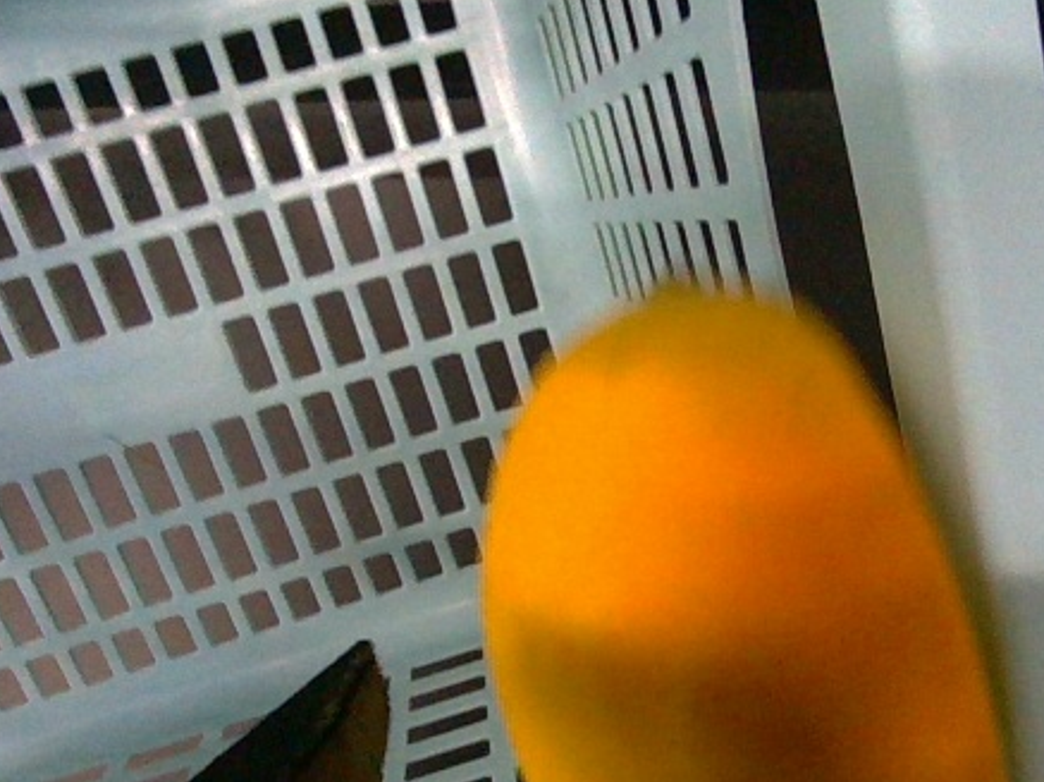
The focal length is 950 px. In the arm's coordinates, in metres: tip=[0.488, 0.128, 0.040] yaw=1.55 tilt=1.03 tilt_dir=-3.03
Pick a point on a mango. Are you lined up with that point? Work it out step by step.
Mango: pixel (741, 680)
Spot straight below the gripper: (721, 691)
Offset right in the picture ~ 0.002 m
Offset up in the picture ~ 0.001 m
Picture right, in the arm's axes = (cos(yaw), sin(yaw)) = (cos(1.55), sin(1.55)) = (0.021, 1.000)
Picture up, in the arm's axes = (-sin(yaw), cos(yaw)) = (-1.000, 0.021)
Move = offset right * picture right + offset up * picture up = 0.002 * (0.021, 1.000) + 0.001 * (-1.000, 0.021) = (-0.001, 0.002) m
New position = tip + move = (0.488, 0.128) + (-0.001, 0.002) = (0.487, 0.130) m
Distance to move = sqrt((-0.001)**2 + 0.002**2) = 0.002 m
Lined up (within 0.02 m)? 0.002 < 0.02, so yes
